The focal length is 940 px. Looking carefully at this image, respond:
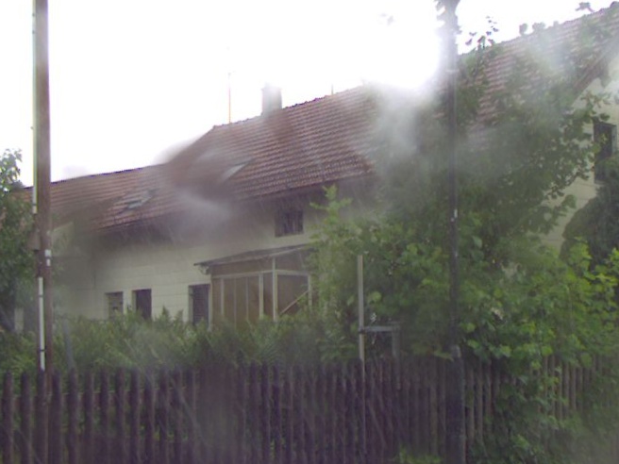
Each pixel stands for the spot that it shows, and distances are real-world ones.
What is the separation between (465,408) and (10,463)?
407cm

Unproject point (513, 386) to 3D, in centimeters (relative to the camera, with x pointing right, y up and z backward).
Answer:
(152, -112, -717)

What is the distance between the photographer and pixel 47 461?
8037 mm

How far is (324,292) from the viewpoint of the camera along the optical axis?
308 inches

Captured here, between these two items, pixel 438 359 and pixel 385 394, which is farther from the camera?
pixel 438 359

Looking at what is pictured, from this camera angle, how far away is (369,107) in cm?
799

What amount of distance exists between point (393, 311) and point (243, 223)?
13675mm

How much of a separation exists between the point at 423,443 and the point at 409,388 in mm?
432

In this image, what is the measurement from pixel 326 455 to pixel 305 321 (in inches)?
50.4

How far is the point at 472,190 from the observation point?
25.3 ft

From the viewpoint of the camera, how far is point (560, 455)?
7.63 metres

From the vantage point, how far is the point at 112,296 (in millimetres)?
25158

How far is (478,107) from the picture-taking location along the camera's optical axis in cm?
768

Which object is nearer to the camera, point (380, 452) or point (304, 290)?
point (380, 452)

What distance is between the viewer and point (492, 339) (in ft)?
23.5

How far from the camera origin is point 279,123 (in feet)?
81.1

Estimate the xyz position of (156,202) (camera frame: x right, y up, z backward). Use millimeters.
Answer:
(-3866, 713, -23349)

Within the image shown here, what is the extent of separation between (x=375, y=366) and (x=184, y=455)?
6.94 ft

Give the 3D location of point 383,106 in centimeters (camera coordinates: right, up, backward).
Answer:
(61, 102, -817)

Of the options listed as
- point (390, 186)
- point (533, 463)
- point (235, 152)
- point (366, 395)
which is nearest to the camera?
point (366, 395)

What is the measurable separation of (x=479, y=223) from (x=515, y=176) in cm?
45

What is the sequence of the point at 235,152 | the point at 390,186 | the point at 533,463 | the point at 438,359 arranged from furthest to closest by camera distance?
1. the point at 235,152
2. the point at 390,186
3. the point at 533,463
4. the point at 438,359

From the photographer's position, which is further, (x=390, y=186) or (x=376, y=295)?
(x=390, y=186)
